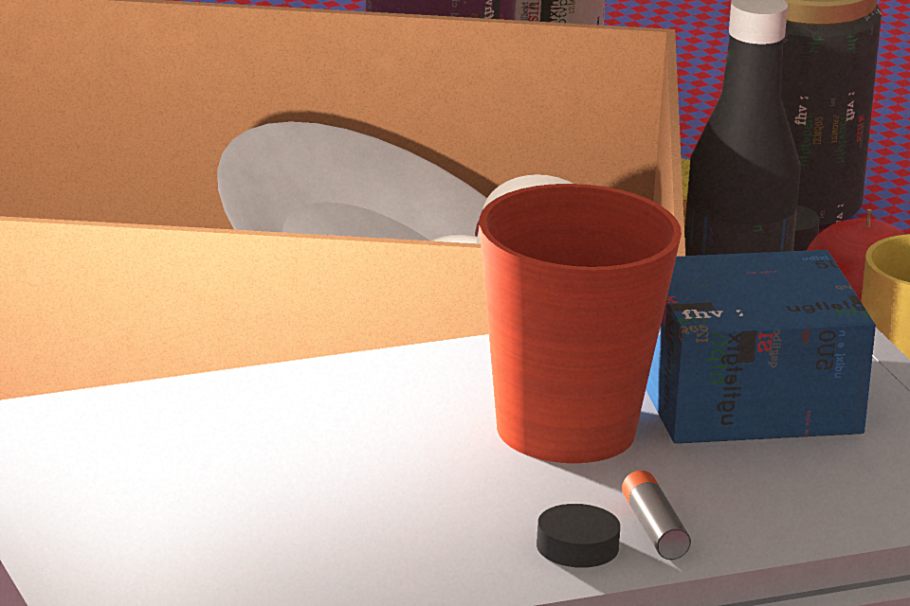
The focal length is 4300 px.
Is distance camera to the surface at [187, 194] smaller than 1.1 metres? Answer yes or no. no
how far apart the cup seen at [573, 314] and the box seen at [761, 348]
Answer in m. approx. 0.1 metres
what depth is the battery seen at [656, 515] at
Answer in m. approx. 1.7 metres
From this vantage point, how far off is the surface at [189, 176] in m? approx. 2.5 metres
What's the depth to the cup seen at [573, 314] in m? approx. 1.7 metres
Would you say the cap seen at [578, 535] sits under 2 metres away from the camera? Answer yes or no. yes
